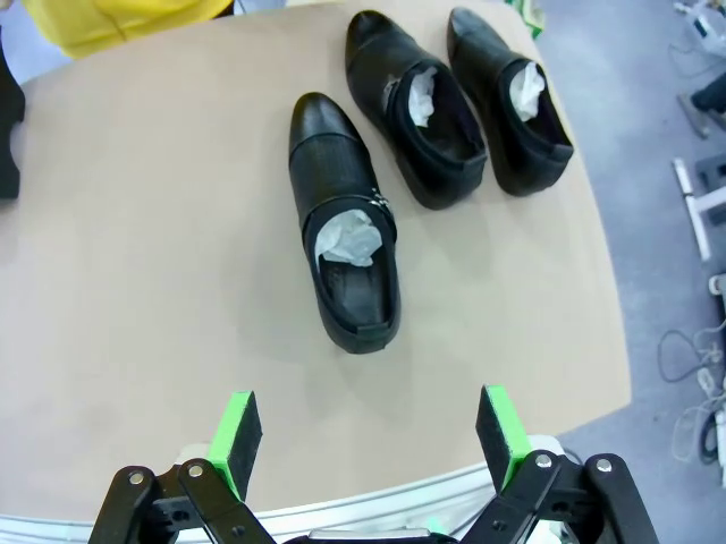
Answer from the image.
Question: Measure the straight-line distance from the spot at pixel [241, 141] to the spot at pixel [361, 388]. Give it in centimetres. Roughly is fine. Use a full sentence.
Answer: As the crow flies, the spot at pixel [241, 141] to the spot at pixel [361, 388] is 30 cm.

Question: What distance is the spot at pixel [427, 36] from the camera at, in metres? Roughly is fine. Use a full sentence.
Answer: In this image, the depth of the spot at pixel [427, 36] is roughly 0.47 m.

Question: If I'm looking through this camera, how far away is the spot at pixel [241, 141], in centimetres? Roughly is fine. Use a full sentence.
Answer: Seen from the camera, the spot at pixel [241, 141] lies at a depth of 43 cm.

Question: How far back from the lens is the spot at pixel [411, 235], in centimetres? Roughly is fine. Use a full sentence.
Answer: The camera is separated from the spot at pixel [411, 235] by 43 cm.

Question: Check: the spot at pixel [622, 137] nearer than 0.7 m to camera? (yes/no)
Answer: no

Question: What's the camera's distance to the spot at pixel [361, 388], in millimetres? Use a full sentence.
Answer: In camera coordinates, the spot at pixel [361, 388] has a depth of 404 mm.

